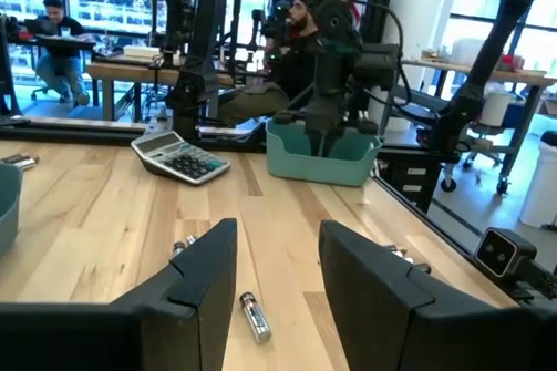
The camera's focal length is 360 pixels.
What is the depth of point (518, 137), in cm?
272.3
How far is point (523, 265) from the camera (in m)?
0.382
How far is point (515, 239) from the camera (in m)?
0.394
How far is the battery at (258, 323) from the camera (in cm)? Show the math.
Real size ≈ 4.9 cm
Edge pixels: (244, 292), (266, 341)
Size in pixels = √((266 − 244)² + (341 − 292)²) = 54 px
Distance from the camera = focal length × real size ÷ size in pixels = 360 × 4.9 ÷ 54 = 32.7 cm
